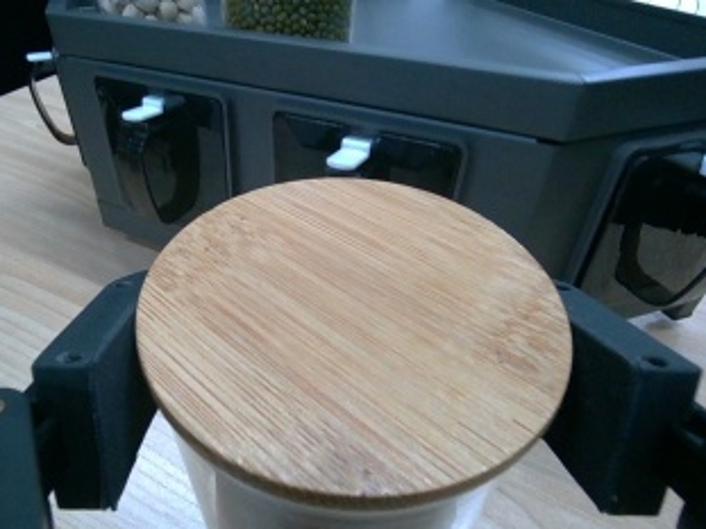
- Would the bamboo lid go between two walls 0.04 meters apart?
Options: No | Yes
- No
- How far is the bamboo lid from where the picture was taken?
Options: 0.061 meters | 0.110 meters | 0.198 meters
- 0.061 meters
